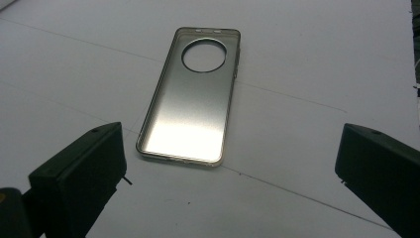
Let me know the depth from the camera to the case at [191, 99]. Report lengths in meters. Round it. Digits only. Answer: 0.23
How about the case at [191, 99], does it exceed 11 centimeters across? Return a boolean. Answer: False
